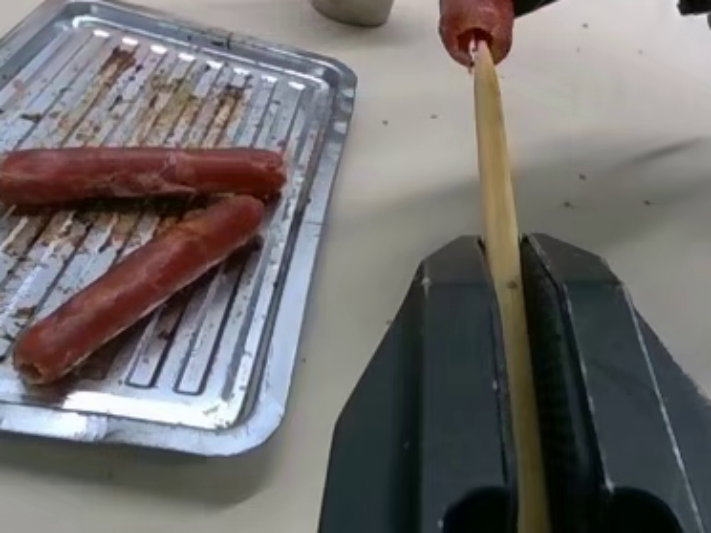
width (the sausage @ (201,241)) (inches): 0.6
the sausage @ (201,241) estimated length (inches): 3.4
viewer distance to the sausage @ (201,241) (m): 0.221
